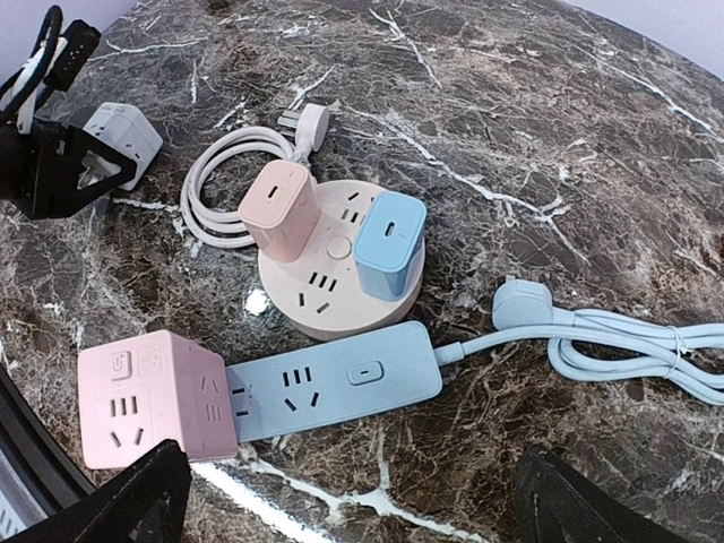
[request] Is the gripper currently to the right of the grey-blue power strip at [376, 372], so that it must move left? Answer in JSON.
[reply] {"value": false}
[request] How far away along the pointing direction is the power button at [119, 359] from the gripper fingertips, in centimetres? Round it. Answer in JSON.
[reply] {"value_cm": 6}
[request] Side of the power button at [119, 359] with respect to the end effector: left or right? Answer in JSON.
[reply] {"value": "left"}
